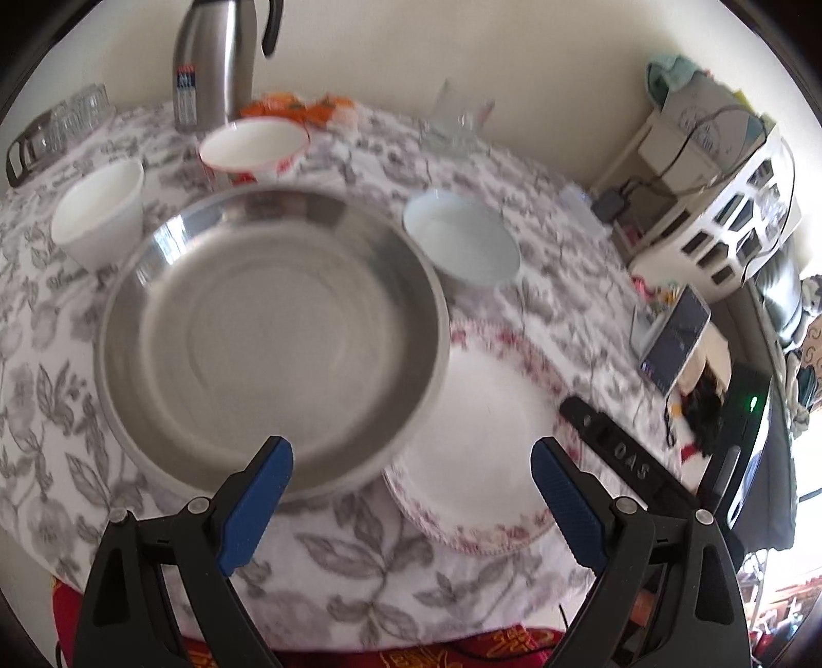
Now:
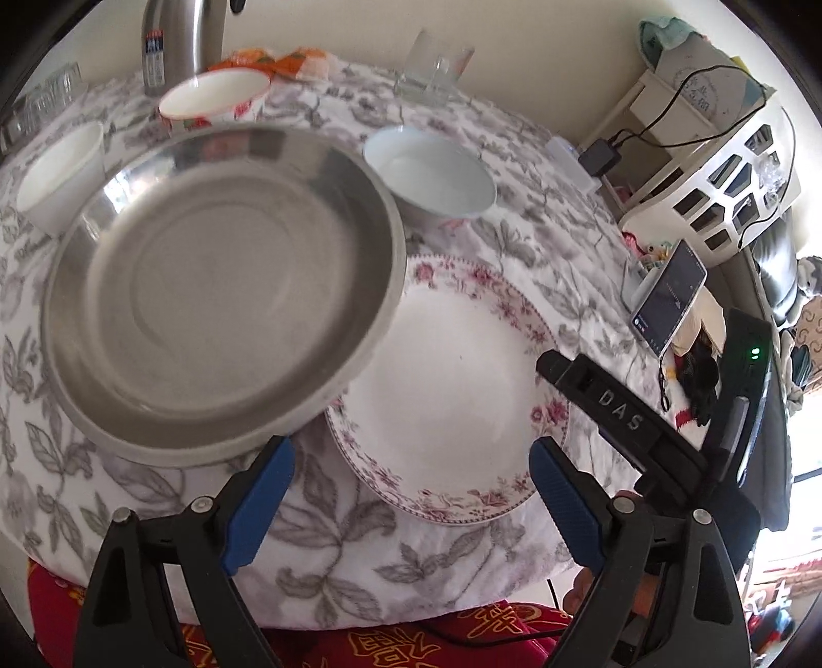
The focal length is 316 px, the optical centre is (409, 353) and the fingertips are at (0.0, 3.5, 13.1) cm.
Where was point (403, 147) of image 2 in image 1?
[437, 211]
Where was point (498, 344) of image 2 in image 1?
[521, 399]
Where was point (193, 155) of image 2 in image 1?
[241, 213]
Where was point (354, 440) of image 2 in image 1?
[401, 486]
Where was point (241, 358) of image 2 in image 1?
[301, 417]
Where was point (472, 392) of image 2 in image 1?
[499, 441]
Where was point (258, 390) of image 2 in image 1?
[316, 447]
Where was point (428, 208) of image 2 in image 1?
[462, 278]
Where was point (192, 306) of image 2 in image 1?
[250, 364]
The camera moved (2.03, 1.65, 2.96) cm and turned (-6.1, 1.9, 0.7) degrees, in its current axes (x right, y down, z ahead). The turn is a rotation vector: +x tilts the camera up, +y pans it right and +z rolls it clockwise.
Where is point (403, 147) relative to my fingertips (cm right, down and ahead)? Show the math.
In image 1: (437, 211)
Lens distortion: too large to triangulate
Depth ≈ 23.6 cm
Right of the camera ≈ -0.6 cm
Down from the camera ≈ -18.2 cm
From the fingertips = (right, down, depth) - fingertips = (-0.6, -18.2, 23.6) - (0.0, 3.5, 13.1) = (-0.6, -21.7, 10.5) cm
Between the fingers? no
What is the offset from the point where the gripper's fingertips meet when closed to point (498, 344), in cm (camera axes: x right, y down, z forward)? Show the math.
In image 1: (521, 399)
Lens distortion: too large to triangulate
Depth ≈ 23.9 cm
Right of the camera ≈ 6.9 cm
Down from the camera ≈ -0.7 cm
From the fingertips = (right, down, depth) - fingertips = (6.9, -0.7, 23.9) - (0.0, 3.5, 13.1) = (6.9, -4.2, 10.8) cm
Between the fingers? no
